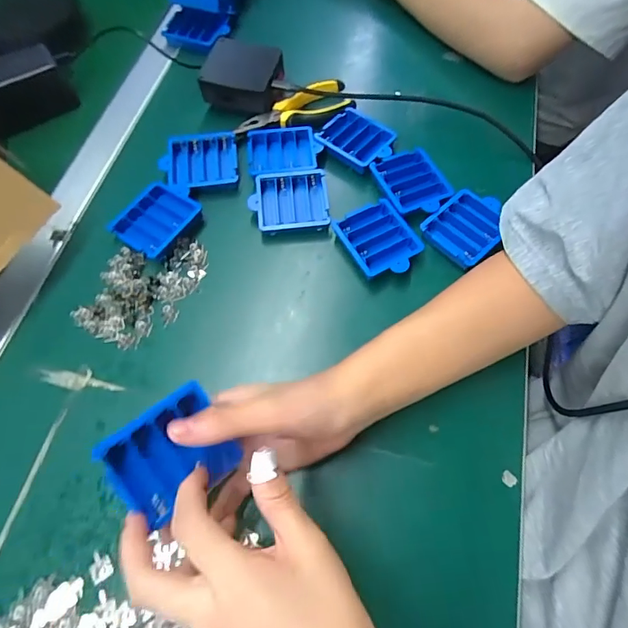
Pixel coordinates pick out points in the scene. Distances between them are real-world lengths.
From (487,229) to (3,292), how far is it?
0.466 metres

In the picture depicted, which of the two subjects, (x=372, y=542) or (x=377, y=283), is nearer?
(x=372, y=542)

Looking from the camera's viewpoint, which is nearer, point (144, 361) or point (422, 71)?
point (144, 361)

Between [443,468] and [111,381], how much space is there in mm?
284

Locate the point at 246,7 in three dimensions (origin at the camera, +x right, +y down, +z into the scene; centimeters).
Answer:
(-9.2, -42.4, 57.3)

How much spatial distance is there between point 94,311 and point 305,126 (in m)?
0.285

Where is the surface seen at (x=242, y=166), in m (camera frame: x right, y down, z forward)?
(-0.077, -0.162, 0.464)

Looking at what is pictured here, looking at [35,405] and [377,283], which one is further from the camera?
[35,405]

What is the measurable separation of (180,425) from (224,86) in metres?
0.368

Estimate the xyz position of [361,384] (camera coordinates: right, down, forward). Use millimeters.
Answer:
(35, 49, 313)

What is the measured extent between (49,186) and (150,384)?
0.353 meters

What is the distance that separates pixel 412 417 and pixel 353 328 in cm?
9.5

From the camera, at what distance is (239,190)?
0.459 metres

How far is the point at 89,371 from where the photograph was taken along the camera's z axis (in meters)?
0.392

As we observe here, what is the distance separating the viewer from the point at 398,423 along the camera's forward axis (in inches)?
14.22

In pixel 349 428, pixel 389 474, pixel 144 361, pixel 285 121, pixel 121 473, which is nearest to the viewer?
pixel 121 473

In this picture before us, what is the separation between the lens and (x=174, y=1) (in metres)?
0.536

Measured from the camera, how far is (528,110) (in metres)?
0.493

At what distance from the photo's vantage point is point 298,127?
0.468m

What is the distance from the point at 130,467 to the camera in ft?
0.920

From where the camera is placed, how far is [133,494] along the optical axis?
28.1cm

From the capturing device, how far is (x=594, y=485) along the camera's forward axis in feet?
0.955

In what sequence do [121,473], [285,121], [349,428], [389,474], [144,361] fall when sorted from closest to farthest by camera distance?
[121,473], [349,428], [389,474], [144,361], [285,121]
